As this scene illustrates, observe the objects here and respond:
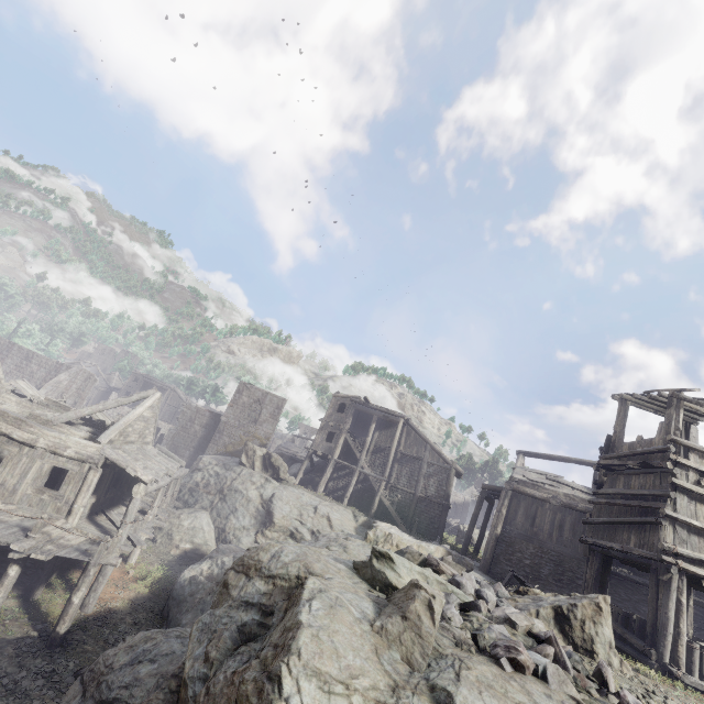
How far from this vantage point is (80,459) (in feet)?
48.3

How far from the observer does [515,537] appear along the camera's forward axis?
66.6ft

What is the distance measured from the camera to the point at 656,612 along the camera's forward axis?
10117 mm

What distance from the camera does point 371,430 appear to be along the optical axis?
3067 centimetres

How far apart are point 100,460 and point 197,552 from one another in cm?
1003

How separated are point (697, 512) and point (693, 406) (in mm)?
3891

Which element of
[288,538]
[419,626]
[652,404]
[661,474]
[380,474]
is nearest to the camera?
[419,626]

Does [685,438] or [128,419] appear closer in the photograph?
[685,438]

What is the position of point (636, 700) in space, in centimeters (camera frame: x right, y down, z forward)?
(461, 564, 571)

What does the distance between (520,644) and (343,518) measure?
21525mm

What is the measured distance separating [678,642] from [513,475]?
1304 cm

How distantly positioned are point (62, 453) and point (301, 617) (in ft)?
49.0

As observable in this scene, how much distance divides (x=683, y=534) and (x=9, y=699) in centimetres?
1932

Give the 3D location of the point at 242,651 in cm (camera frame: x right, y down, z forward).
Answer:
(-163, 445, 523)

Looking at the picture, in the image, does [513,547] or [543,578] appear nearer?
[543,578]

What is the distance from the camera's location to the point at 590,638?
27.3 feet

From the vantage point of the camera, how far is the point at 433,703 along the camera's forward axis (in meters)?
4.43

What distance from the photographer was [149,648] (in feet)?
28.0

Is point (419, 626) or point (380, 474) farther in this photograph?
point (380, 474)

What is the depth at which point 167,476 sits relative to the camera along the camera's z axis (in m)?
19.3

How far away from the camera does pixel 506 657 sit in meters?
5.27

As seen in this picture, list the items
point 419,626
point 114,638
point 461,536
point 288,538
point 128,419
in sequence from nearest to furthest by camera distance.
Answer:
1. point 419,626
2. point 114,638
3. point 128,419
4. point 288,538
5. point 461,536

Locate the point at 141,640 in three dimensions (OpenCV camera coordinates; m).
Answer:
(-5.22, 7.16, 8.73)
